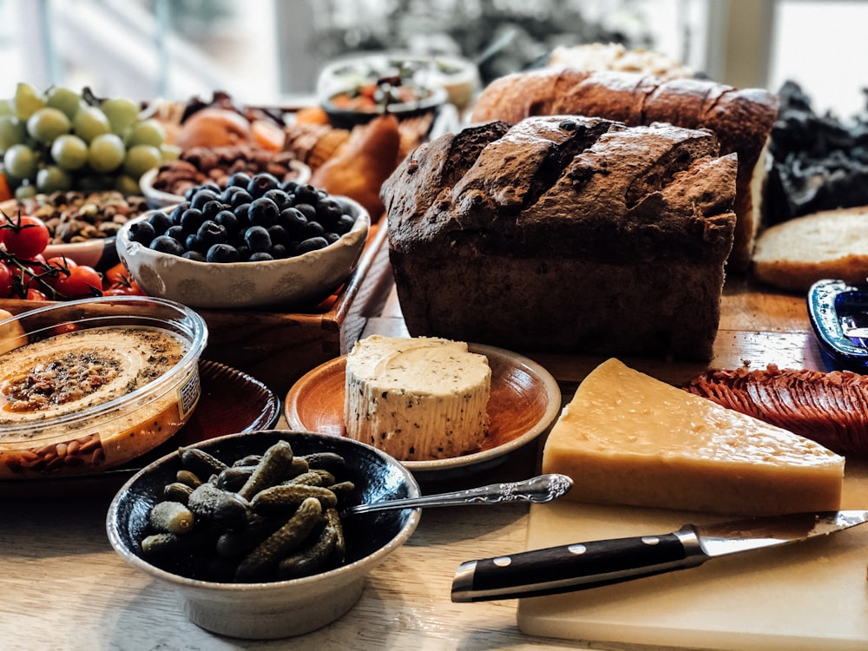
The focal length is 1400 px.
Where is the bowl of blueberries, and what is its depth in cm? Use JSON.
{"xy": [246, 244], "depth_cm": 83.3}
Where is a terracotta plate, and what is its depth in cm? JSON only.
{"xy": [506, 406], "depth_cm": 78.0}
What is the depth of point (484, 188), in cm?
81.8
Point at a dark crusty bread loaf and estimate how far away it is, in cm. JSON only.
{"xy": [565, 236], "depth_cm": 80.8}
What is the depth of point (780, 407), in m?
0.754
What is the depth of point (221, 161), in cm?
111.2
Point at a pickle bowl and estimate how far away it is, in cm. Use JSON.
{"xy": [275, 594], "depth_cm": 61.6}
